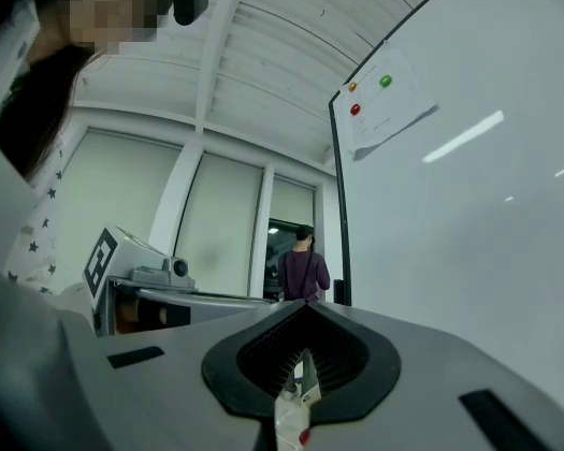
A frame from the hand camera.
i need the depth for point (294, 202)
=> approx. 198.7 cm
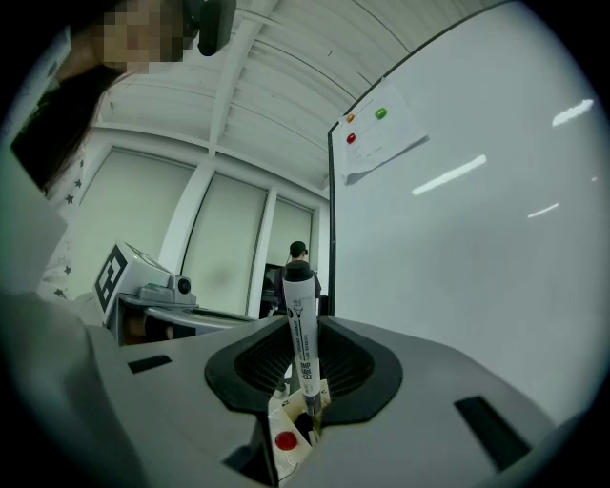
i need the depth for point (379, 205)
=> approx. 15.6 cm
